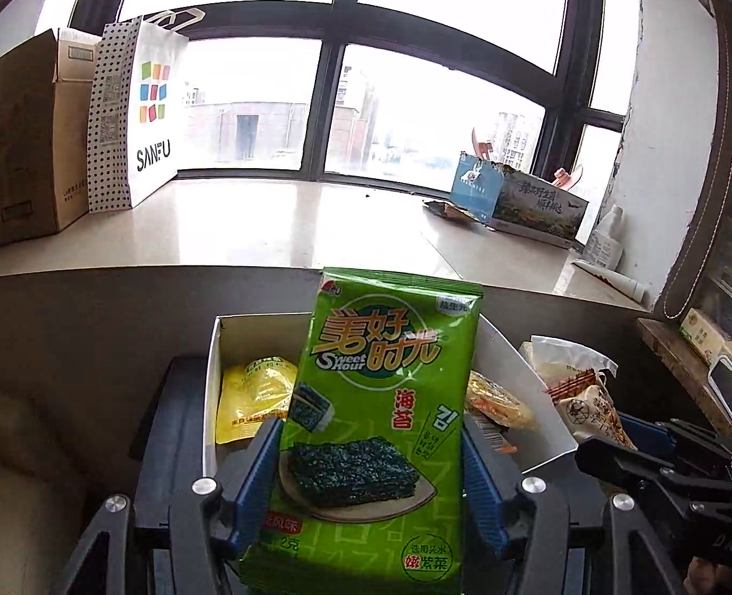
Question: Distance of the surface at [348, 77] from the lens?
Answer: approximately 734 mm

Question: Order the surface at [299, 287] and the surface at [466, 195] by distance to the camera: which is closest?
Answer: the surface at [299, 287]

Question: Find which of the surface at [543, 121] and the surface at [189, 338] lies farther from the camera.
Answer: the surface at [543, 121]

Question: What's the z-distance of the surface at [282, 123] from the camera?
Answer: approximately 777 mm

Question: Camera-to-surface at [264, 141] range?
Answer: approximately 794 mm

